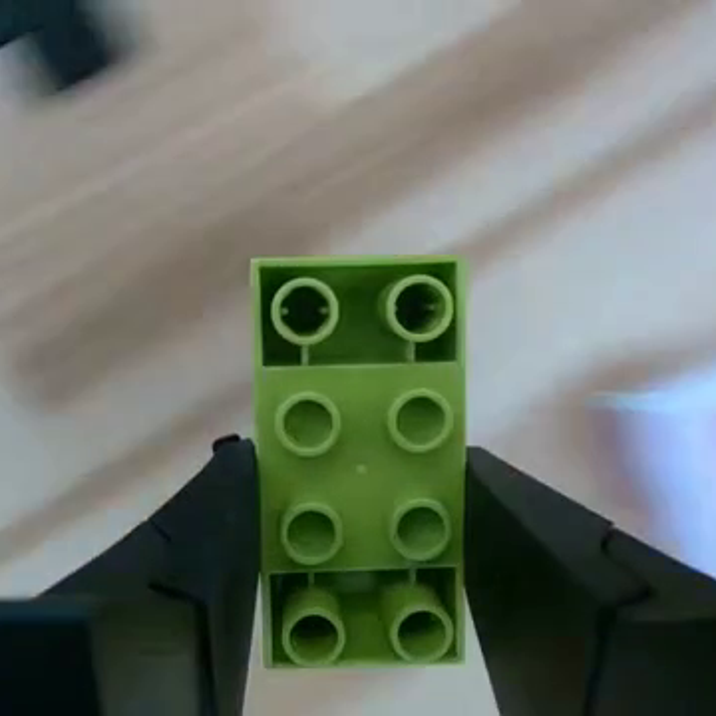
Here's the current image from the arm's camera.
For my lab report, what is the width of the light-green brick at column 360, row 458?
About 3 centimetres.

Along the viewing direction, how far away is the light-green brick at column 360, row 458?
About 10 centimetres.

